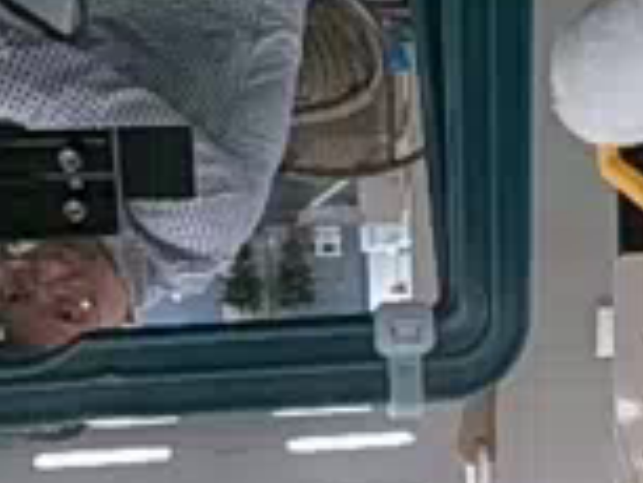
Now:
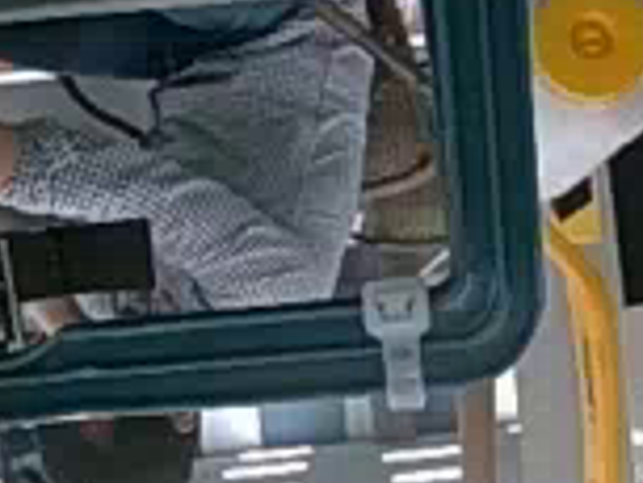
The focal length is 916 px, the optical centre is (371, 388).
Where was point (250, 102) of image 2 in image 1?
[185, 11]
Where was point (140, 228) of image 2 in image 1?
[183, 135]
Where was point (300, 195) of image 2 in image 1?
[234, 114]
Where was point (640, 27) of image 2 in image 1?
out of view
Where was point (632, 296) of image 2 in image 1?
[626, 244]
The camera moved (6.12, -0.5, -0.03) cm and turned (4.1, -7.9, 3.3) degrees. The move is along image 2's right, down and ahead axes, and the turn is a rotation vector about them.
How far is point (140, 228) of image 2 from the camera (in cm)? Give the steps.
Match in image 1: (183, 135)
Lens distortion: small
Without the rotation = (183, 135) rotated by (-4.1, 7.9, -3.3) degrees = (302, 216)
Parallax in x = 302 - 140 = 162 px
Pixels from centre = 302 - 371 = -69 px
Depth = (focal length * move right - pixels from centre * move ahead) / parallax = (916 * 6.12 - (-69) * (-0.03)) / 162 = (5605.92 - 2.07) / 162 = 5603.85 / 162 = 34.6 cm
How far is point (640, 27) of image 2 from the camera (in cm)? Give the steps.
Match in image 1: out of view, so can't triangulate
Estimated depth ~ 19.1 cm
